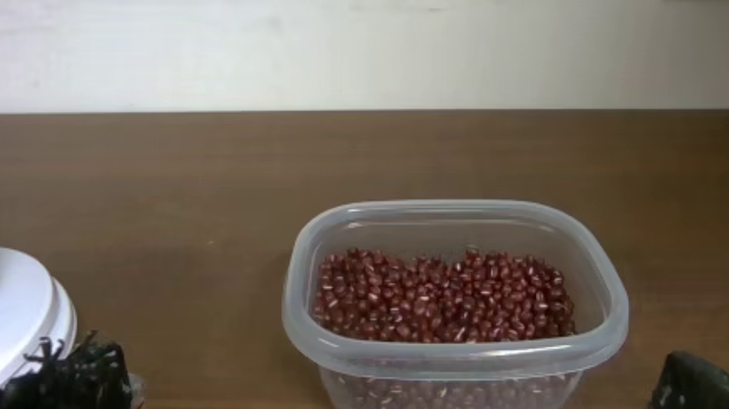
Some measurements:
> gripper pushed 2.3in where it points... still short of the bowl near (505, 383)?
Yes.
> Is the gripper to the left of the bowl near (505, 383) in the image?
Yes.
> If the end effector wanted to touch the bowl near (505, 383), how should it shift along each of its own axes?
Right: 1.9in; down: 4.6in; forward: 4.5in.
